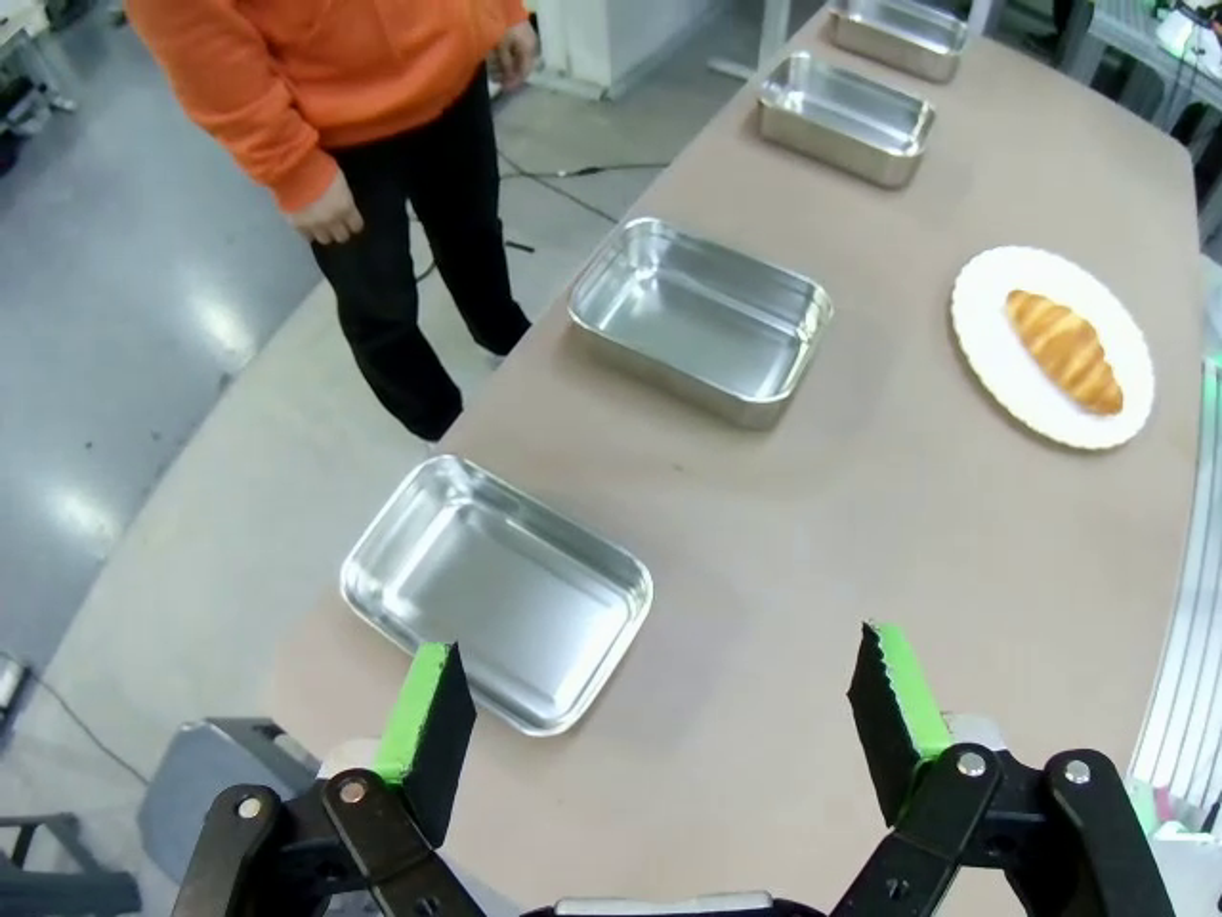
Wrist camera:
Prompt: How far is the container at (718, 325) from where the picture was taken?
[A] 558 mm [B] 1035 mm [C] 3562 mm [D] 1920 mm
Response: [A] 558 mm

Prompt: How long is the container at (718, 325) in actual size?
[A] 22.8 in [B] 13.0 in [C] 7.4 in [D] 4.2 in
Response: [C] 7.4 in

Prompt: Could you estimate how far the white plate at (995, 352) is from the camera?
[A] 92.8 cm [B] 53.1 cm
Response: [B] 53.1 cm

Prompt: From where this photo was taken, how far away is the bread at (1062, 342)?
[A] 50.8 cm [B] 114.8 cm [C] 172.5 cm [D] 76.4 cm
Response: [A] 50.8 cm

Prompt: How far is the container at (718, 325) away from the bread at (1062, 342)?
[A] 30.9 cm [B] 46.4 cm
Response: [A] 30.9 cm

